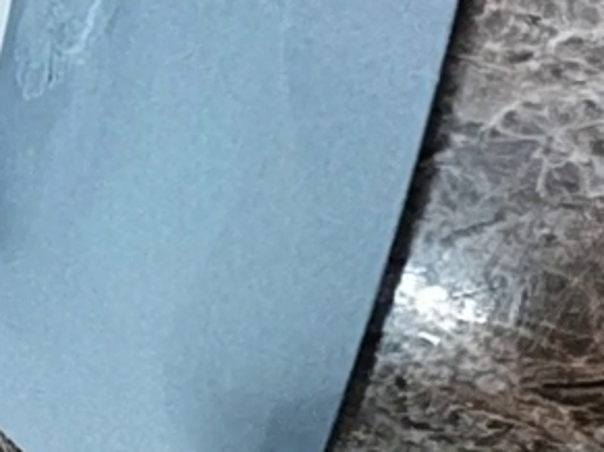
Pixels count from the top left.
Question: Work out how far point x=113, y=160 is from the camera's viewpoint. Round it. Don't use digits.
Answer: Eleven centimetres.

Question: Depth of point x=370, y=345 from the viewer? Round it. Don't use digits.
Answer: Ten centimetres.

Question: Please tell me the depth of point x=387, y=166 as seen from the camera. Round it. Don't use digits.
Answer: Nine centimetres.

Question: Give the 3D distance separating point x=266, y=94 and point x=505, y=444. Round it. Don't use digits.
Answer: Six centimetres.

